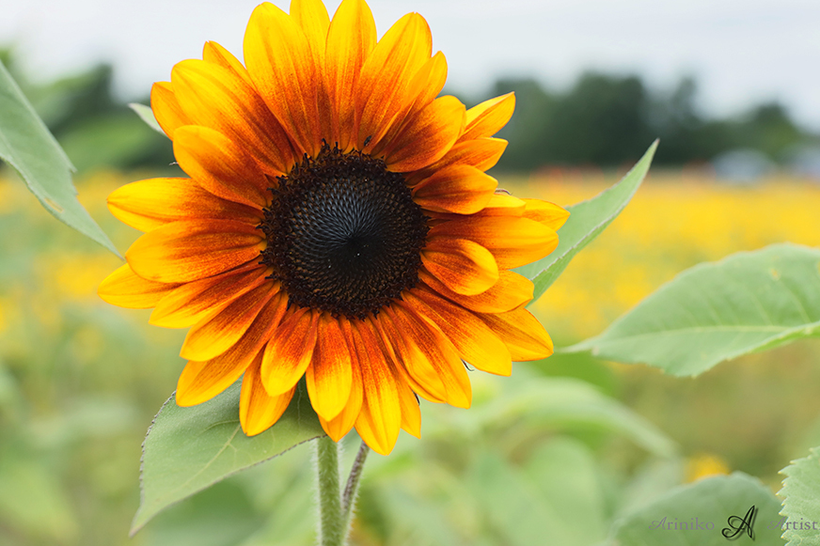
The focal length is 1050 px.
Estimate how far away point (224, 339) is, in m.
0.306
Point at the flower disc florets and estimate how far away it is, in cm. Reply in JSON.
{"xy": [343, 233], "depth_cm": 34.2}
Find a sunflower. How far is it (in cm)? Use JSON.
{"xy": [332, 227], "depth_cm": 34.2}
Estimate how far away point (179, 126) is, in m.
0.310
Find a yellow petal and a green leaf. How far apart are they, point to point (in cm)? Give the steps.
Yellow petal: at (284, 73), depth ≈ 31.7 cm
Green leaf: at (759, 311), depth ≈ 39.0 cm
Offset across the image ≈ 18.0 cm
Depth offset = 39.0 - 31.7 = 7.3 cm
Distance = √(offset across the image² + depth offset²) = √(18.0² + 7.3²) = 19.4 cm
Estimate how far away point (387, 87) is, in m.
0.326
